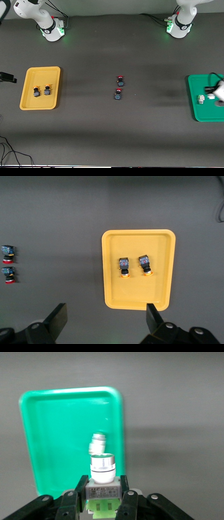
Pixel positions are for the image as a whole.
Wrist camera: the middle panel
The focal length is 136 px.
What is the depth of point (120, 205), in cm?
50.0
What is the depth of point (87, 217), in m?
0.53
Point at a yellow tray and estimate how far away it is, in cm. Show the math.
Position in the image: (140, 242)
Edge pixels: (103, 270), (172, 270)
Apparent size = 172 − 103 = 69 px
True size ≈ 27.1 cm
Distance = focal length × true size ÷ apparent size = 136 × 27.1 ÷ 69 = 53.4 cm
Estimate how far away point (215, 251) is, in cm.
50.2
